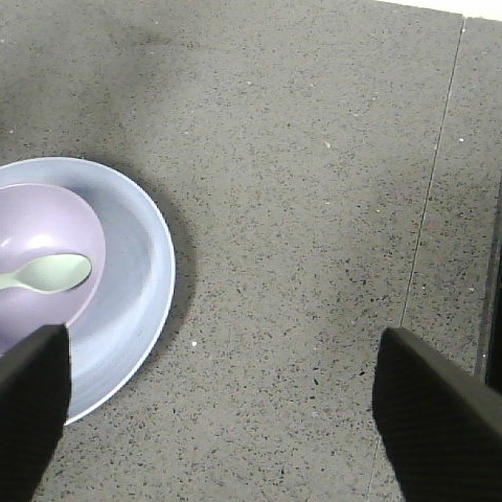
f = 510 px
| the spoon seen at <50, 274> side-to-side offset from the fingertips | Left by 13.6 centimeters. |
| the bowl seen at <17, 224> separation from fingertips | 35.4 centimeters. |
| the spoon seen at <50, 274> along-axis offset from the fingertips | 26.8 centimeters. |
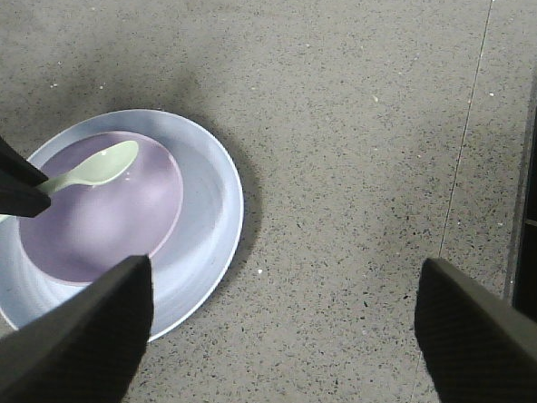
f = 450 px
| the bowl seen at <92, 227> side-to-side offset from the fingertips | Left by 17.4 centimeters. |
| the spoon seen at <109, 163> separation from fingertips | 27.9 centimeters. |
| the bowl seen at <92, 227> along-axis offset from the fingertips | 26.2 centimeters. |
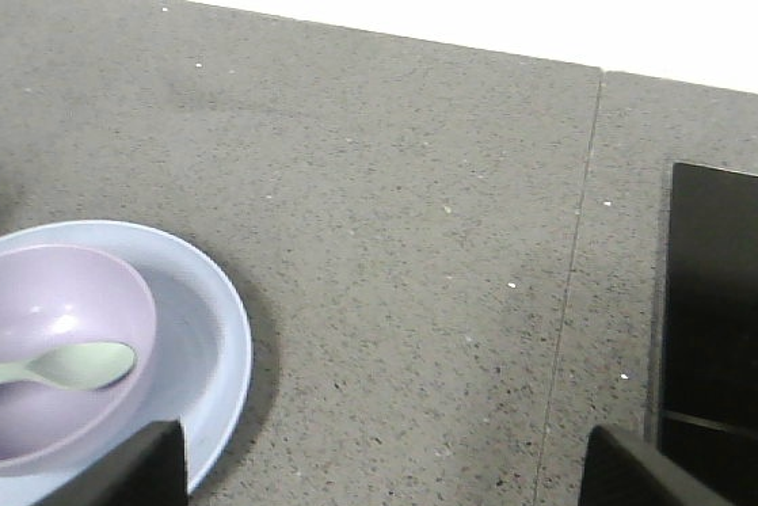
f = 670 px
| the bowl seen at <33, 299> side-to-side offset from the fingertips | Left by 21.2 centimeters. |
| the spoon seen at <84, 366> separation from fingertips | 31.5 centimeters. |
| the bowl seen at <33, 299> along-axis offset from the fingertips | 28.0 centimeters. |
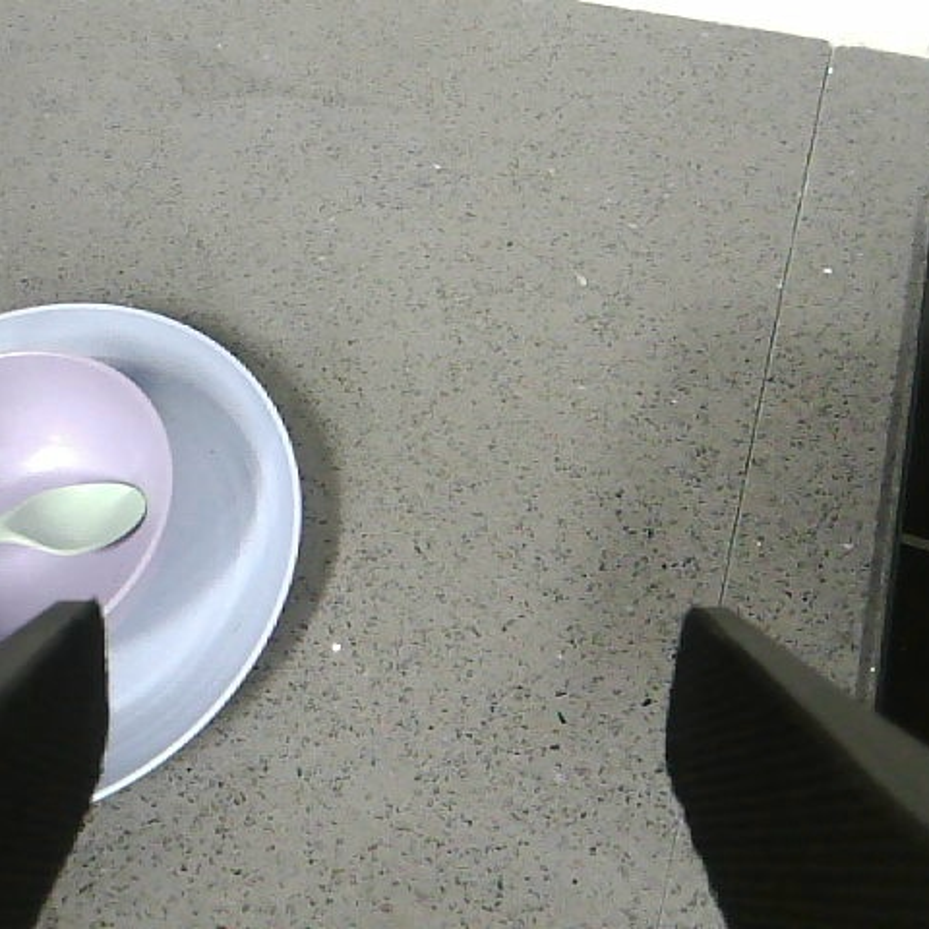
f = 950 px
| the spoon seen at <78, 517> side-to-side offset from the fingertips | Left by 13.4 centimeters. |
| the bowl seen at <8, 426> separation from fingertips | 35.5 centimeters. |
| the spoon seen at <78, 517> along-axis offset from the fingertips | 26.8 centimeters. |
